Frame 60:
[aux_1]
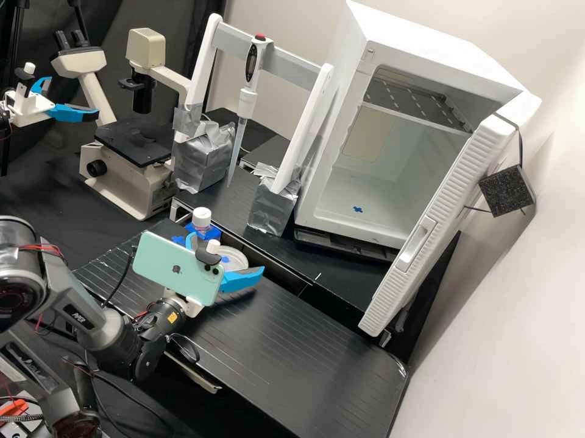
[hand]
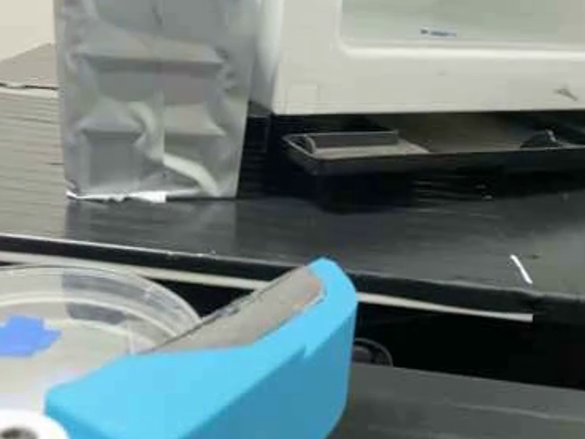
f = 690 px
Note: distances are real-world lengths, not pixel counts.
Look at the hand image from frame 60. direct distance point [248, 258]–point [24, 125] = 242mm
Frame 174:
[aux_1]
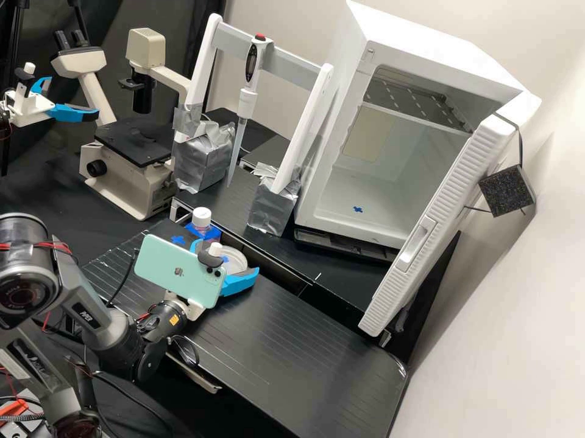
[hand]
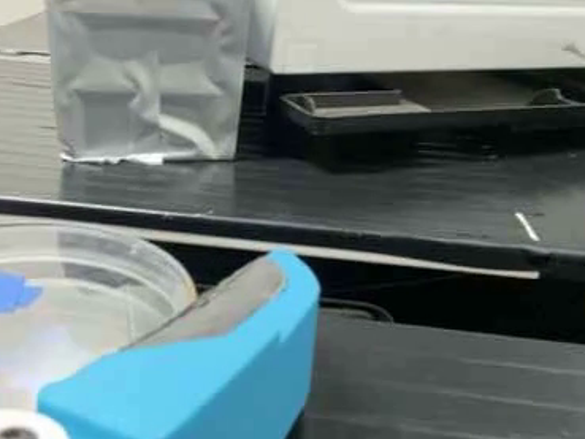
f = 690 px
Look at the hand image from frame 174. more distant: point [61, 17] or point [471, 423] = point [61, 17]
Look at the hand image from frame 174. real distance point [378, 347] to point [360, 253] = 82mm
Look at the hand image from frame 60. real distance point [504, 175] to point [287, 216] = 158mm
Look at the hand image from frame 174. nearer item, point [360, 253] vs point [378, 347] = point [378, 347]
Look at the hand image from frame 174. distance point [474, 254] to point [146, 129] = 163mm
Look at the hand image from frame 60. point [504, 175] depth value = 429mm
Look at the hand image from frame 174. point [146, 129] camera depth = 332mm
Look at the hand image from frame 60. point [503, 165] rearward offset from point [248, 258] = 95mm
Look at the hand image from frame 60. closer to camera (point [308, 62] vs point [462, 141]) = point [308, 62]
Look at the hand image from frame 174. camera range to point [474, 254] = 279mm
